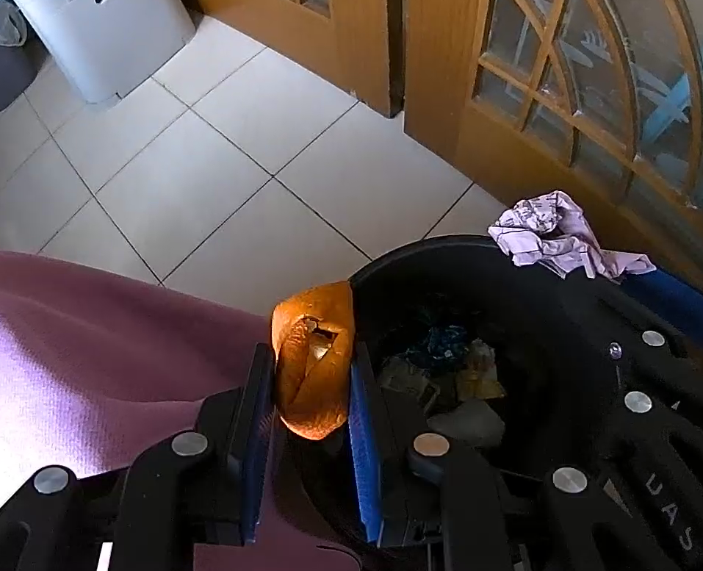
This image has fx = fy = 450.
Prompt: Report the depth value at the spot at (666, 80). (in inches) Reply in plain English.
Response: The range from the camera to the spot at (666, 80) is 14.3 in.

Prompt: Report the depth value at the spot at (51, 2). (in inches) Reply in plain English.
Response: The range from the camera to the spot at (51, 2) is 24.9 in.

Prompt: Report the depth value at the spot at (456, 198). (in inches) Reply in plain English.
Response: The range from the camera to the spot at (456, 198) is 31.5 in.

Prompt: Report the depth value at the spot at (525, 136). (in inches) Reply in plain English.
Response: The range from the camera to the spot at (525, 136) is 23.7 in.

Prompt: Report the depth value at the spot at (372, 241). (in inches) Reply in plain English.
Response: The range from the camera to the spot at (372, 241) is 31.0 in.

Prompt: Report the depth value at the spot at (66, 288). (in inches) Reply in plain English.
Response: The range from the camera to the spot at (66, 288) is 10.4 in.

